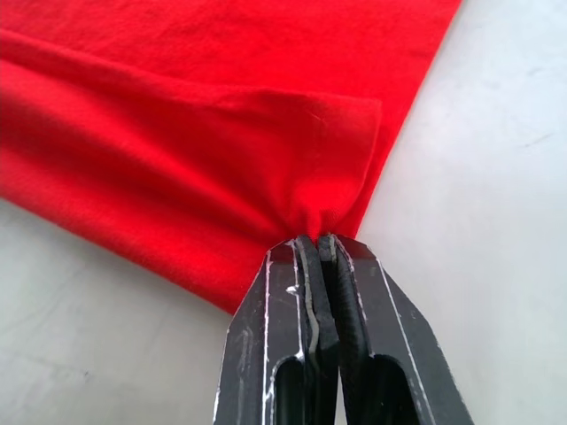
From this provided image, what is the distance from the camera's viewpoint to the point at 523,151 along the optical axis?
0.374ft

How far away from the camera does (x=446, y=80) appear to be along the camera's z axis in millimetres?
125

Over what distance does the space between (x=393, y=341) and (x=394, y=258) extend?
49 millimetres

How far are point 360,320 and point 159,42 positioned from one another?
4.84 inches

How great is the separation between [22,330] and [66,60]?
9.2 centimetres

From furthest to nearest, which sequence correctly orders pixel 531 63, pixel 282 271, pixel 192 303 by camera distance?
pixel 531 63, pixel 192 303, pixel 282 271

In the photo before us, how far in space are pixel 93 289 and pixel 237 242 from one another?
0.047m

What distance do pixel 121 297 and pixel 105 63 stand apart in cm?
8.1

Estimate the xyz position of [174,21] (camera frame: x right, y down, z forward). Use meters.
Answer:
(-0.042, -0.074, 0.133)

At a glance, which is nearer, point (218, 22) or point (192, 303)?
point (192, 303)

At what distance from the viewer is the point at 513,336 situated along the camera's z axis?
9.3cm

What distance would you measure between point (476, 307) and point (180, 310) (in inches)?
3.31

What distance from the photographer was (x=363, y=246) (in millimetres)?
83

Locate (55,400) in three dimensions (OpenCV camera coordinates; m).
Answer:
(-0.063, 0.053, 0.095)

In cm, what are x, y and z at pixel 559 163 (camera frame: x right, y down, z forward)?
(9.1, -1.6, 11.2)

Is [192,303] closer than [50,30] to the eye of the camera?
Yes

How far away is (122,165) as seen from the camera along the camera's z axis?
0.107 m

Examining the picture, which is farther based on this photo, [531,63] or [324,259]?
[531,63]

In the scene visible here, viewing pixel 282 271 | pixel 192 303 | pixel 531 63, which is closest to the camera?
pixel 282 271

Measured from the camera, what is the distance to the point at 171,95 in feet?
0.362

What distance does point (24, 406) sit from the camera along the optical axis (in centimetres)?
9.5

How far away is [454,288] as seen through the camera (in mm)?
99

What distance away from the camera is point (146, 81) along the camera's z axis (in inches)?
4.48
